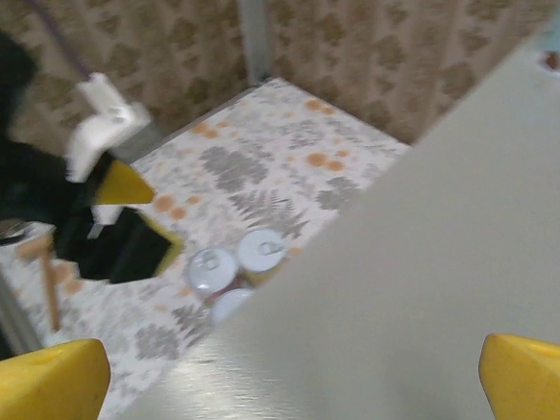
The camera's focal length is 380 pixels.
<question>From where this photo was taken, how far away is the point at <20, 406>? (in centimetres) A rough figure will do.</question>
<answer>7 cm</answer>
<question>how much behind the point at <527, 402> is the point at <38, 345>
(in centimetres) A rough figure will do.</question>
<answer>47 cm</answer>
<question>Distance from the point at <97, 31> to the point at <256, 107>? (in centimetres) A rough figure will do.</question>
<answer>35 cm</answer>
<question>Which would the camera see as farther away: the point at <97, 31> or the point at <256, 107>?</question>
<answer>the point at <256, 107></answer>
